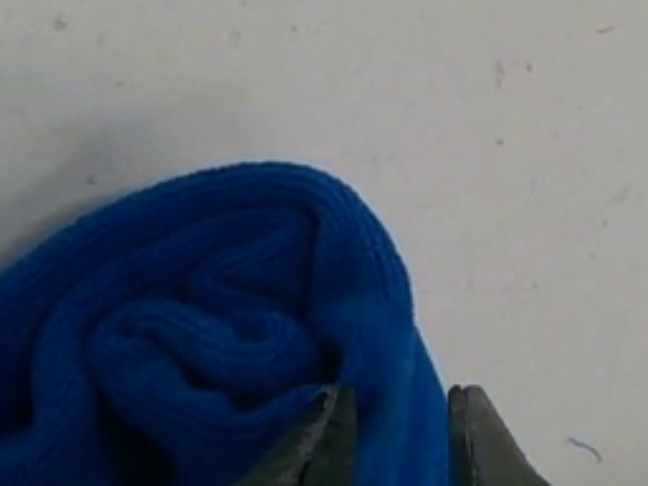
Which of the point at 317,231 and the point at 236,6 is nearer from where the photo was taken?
the point at 317,231

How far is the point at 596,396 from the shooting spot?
13.24 inches

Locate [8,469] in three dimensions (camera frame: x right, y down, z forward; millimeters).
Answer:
(-51, 37, 169)

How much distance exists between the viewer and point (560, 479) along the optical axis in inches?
12.73

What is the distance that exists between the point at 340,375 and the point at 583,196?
0.180 m

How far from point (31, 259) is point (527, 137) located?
0.168 metres

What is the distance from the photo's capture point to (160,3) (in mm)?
211

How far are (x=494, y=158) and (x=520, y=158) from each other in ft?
0.044

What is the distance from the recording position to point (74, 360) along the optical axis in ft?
0.587

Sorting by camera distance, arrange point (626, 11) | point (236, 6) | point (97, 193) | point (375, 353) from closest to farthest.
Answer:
1. point (375, 353)
2. point (97, 193)
3. point (236, 6)
4. point (626, 11)

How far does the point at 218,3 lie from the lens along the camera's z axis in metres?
0.222

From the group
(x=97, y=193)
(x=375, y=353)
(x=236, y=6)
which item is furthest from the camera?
(x=236, y=6)

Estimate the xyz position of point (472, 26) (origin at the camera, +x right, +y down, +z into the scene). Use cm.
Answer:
(4.3, -6.2, 28.1)

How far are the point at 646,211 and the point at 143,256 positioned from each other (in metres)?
0.226

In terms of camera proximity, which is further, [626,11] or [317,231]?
[626,11]

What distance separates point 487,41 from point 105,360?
0.526 feet

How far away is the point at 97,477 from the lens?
0.176 metres

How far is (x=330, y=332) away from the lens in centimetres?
17.6

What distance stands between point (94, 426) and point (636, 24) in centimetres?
25.2

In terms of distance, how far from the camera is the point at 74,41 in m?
0.199

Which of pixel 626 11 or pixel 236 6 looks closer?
pixel 236 6

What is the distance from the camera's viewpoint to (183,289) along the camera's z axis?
190 millimetres

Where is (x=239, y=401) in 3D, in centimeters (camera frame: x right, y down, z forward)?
(-1.4, 2.7, 17.4)
